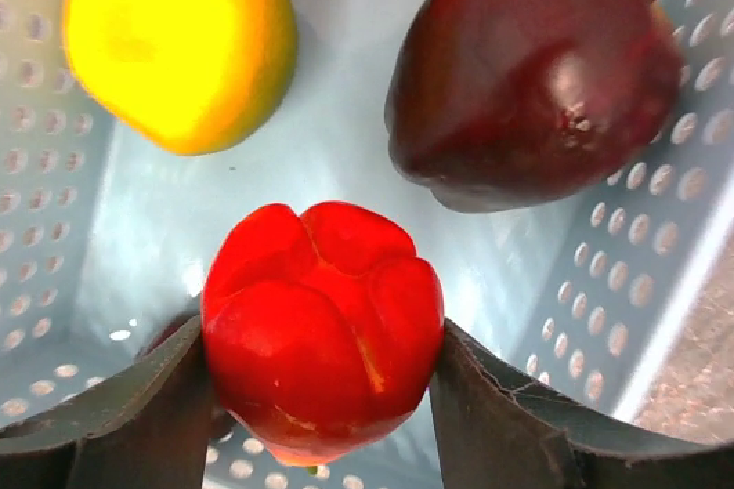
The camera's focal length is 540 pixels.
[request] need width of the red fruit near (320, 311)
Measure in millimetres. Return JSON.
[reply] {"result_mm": 54}
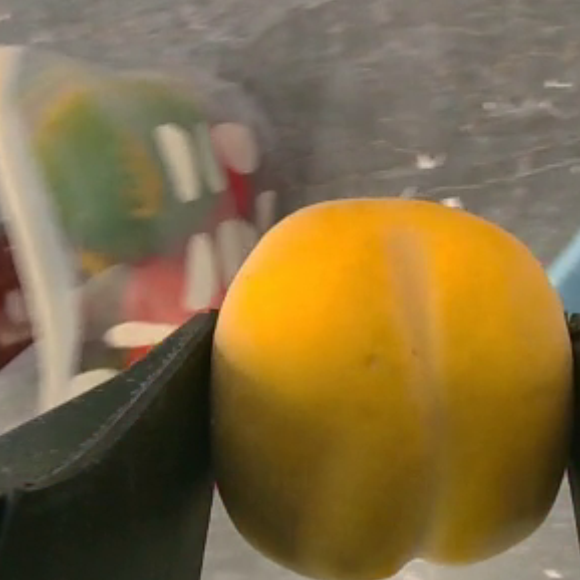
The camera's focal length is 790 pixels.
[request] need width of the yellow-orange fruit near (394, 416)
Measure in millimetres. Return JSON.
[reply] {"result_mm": 55}
